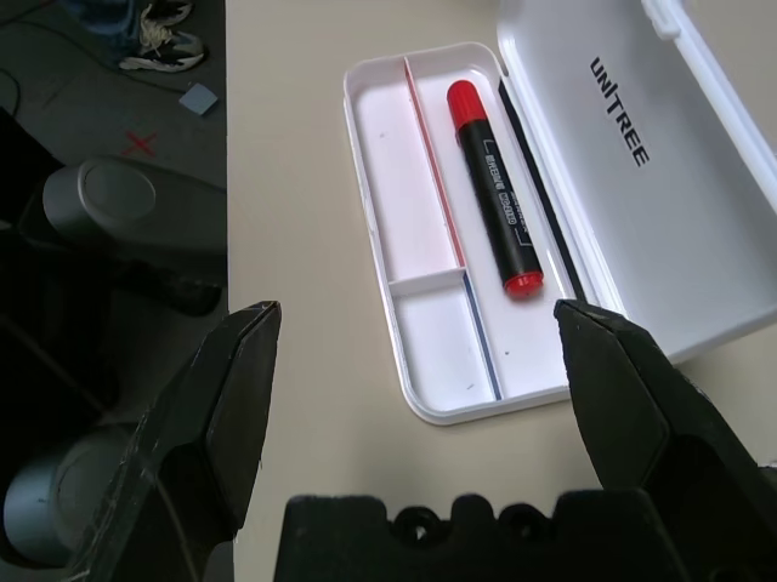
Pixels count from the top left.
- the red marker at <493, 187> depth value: 22.9 cm.
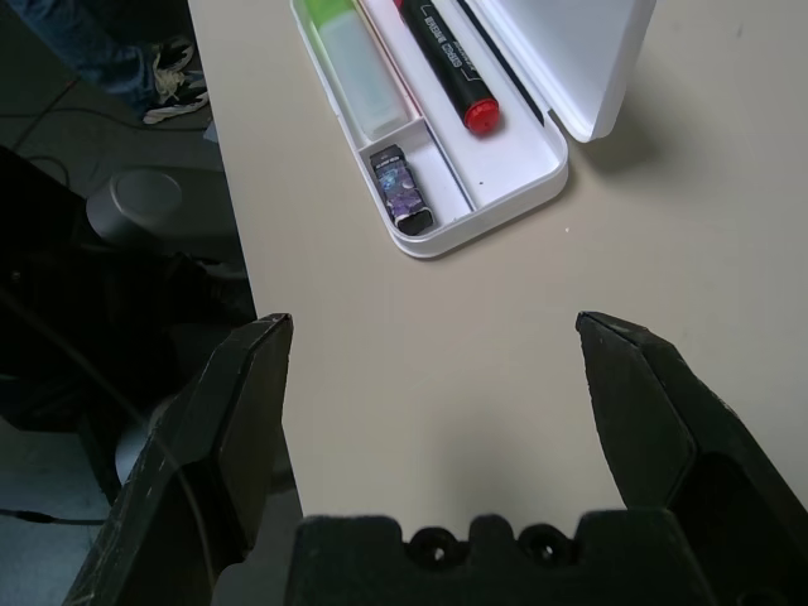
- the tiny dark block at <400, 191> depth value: 22.8 cm.
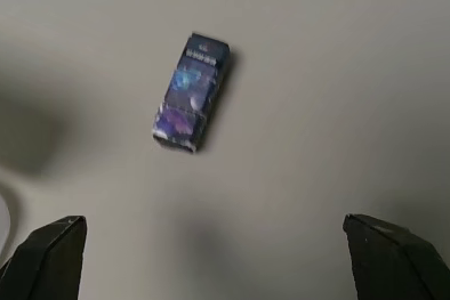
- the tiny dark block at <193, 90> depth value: 16.3 cm.
